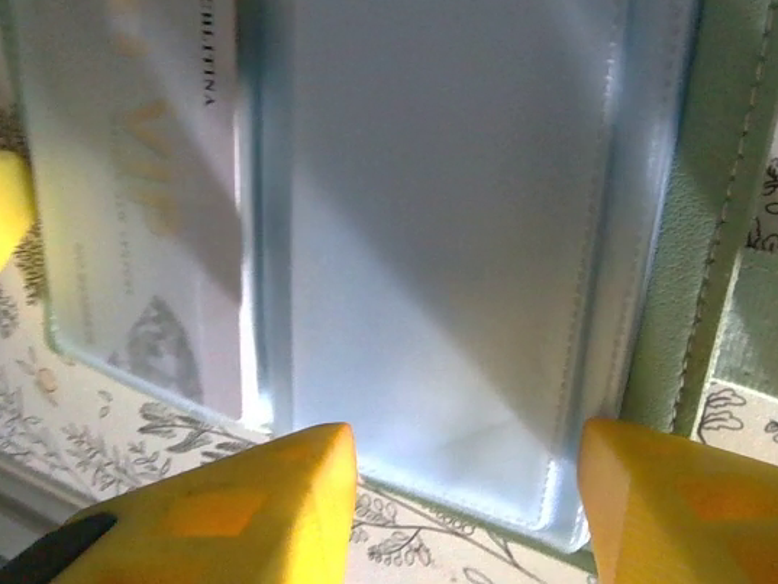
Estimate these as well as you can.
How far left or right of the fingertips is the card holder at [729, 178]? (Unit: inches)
right by 1.3
